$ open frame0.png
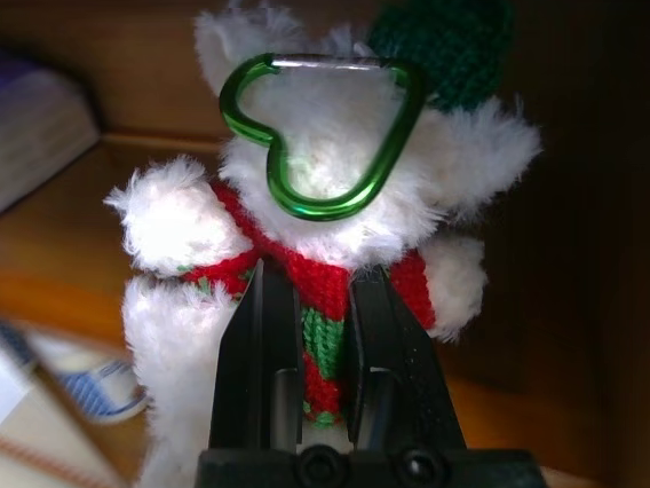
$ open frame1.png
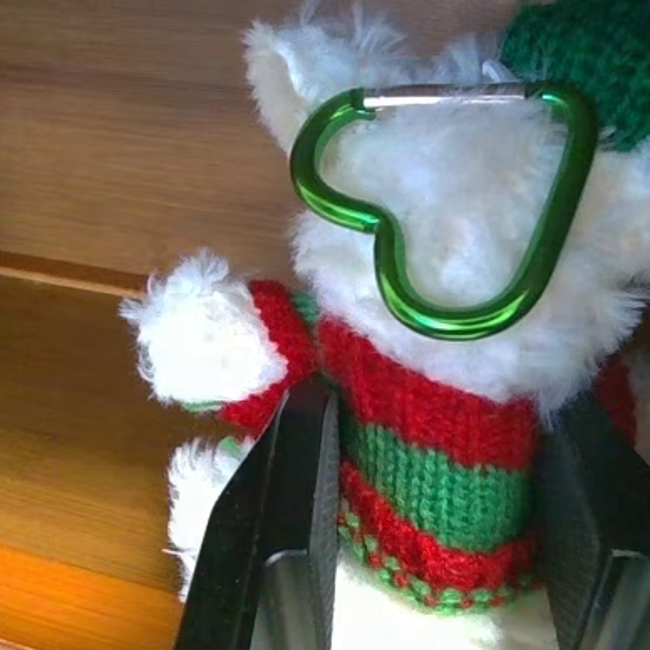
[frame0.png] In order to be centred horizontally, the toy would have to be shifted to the right.
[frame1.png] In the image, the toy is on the right.
